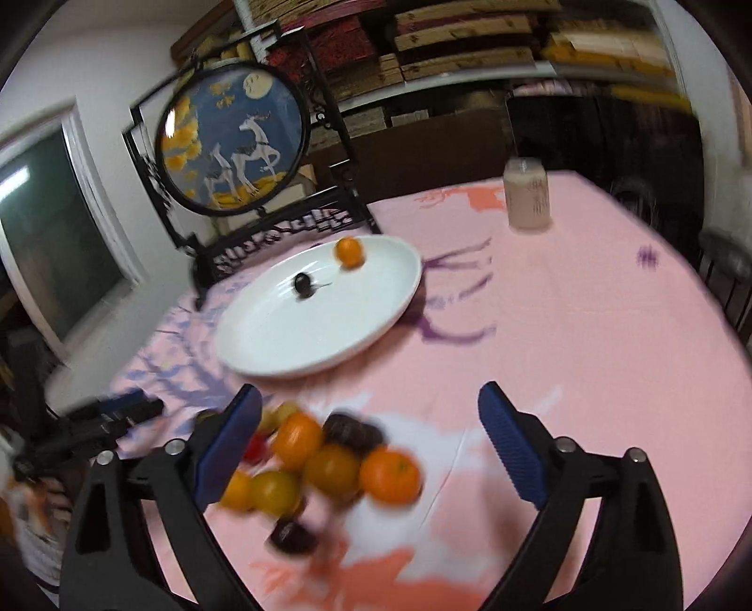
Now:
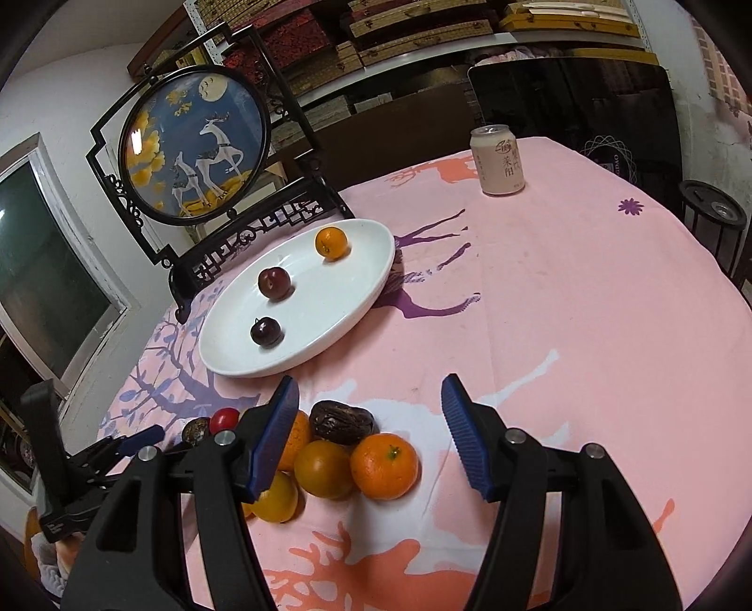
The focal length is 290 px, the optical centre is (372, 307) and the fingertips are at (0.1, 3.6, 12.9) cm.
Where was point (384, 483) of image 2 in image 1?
[389, 492]
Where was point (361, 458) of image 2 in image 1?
[371, 466]
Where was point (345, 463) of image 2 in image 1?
[354, 470]
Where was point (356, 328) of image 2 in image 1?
[377, 344]
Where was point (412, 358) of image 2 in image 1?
[426, 379]
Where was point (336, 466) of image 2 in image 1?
[346, 472]
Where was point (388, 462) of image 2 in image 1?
[396, 472]
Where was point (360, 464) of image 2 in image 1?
[369, 472]
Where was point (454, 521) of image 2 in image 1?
[450, 533]
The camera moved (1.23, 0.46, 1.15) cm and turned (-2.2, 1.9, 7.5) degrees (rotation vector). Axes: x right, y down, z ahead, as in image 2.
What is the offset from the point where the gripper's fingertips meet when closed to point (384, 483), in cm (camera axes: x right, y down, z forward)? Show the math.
Match in image 1: (389, 492)
Lens distortion: too large to triangulate
Depth ≈ 12.8 cm
Right of the camera ≈ 0.6 cm
Down from the camera ≈ 9.0 cm
Offset = (right, down, depth) - fingertips = (0.6, 9.0, 12.8) - (0.1, 3.6, 12.9) = (0.5, 5.4, -0.1) cm
Would closing now pinch that exact spot? no
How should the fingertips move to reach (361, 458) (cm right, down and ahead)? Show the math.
Match in image 1: (371, 466)
Lens distortion: too large to triangulate
Depth ≈ 13.8 cm
Right of the camera ≈ -0.6 cm
Down from the camera ≈ 8.0 cm
Offset = (right, down, depth) - fingertips = (-0.6, 8.0, 13.8) - (0.1, 3.6, 12.9) = (-0.7, 4.4, 0.9) cm
Would closing now pinch that exact spot? no
